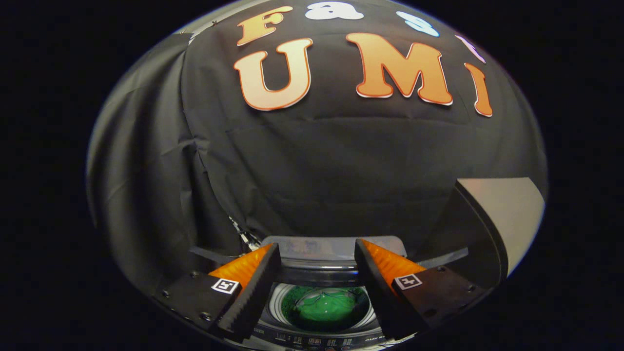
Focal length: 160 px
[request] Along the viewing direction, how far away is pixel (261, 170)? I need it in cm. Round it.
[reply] Approximately 68 centimeters.
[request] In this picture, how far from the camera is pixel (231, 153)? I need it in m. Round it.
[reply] Approximately 0.63 meters.
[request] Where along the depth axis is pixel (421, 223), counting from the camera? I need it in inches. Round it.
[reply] Approximately 26 inches.
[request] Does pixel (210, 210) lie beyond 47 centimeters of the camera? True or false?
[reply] True.
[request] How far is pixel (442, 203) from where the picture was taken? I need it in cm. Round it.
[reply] Approximately 57 centimeters.
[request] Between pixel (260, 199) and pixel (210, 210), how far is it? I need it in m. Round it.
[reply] Approximately 0.28 meters.
